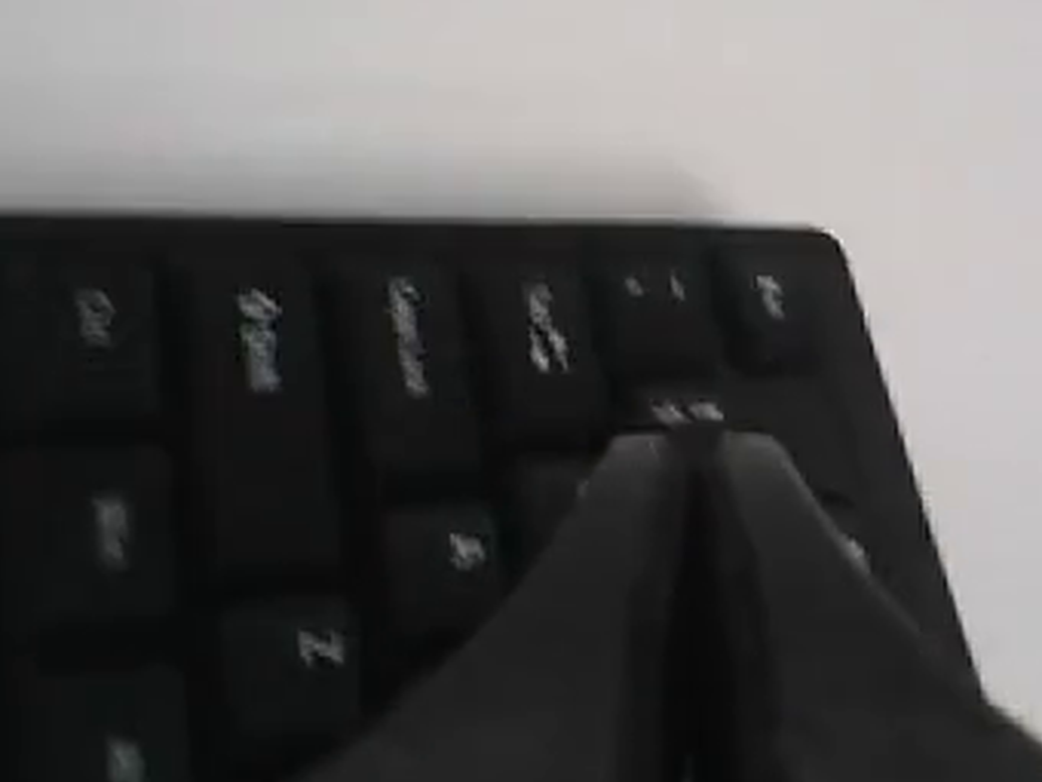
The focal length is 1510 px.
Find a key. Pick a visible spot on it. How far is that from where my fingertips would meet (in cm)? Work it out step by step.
Where the fingertips would meet: at (691, 627), depth: about 12.0 cm
Key: at (84, 516), depth: about 16.7 cm
Ahead = object depth - fingertip depth = 16.7 - 12.0 = 4.7 cm
Right of the fingertips: about -6.6 cm
Down from the fingertips: about 0.1 cm
Total distance = sqrt(ahead^2 + right^2 + down^2) = sqrt(4.7^2 + (-6.6)^2 + 0.1^2) = 8.1 cm
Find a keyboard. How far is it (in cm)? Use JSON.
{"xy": [173, 492], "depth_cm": 17.4}
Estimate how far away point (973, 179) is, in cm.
29.4
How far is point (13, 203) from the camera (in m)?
0.200
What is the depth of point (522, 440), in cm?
19.6
